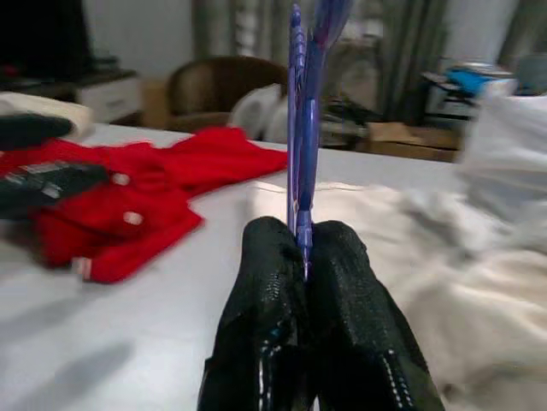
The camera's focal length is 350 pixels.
In this photo, of the spot at pixel [139, 184] and the spot at pixel [44, 339], the more distant one is the spot at pixel [139, 184].
The spot at pixel [148, 187] has a depth from the camera of 34.9 cm.
Of the spot at pixel [133, 328] and the spot at pixel [117, 174], the lower depth value goes to the spot at pixel [133, 328].
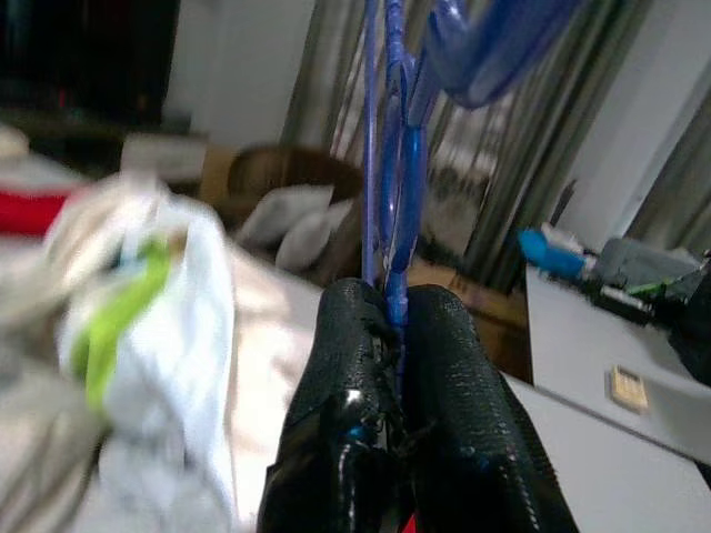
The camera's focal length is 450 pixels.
In this photo, of the spot at pixel [467, 98] and the spot at pixel [661, 358], the more distant one is the spot at pixel [661, 358].
The spot at pixel [693, 281] has a depth from the camera of 108.0 cm.
Of the spot at pixel [476, 348] and the spot at pixel [24, 366], the lower depth value goes to the spot at pixel [476, 348].
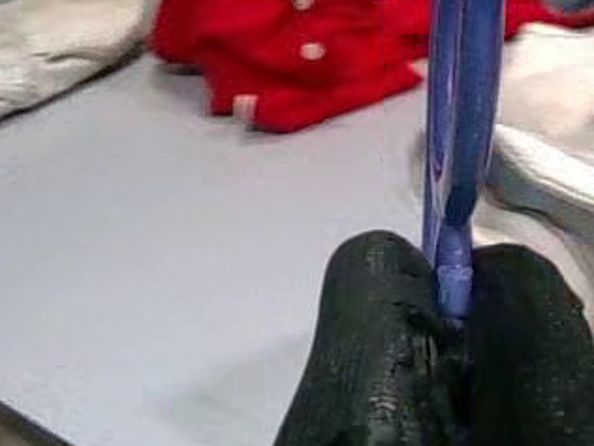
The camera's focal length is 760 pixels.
In this photo, of the spot at pixel [523, 249] and the spot at pixel [102, 422], the more distant one is the spot at pixel [102, 422].
The spot at pixel [128, 70] has a depth from the camera of 65.0 cm.
Of the spot at pixel [354, 424] and the spot at pixel [2, 396], the lower depth value goes to the spot at pixel [354, 424].
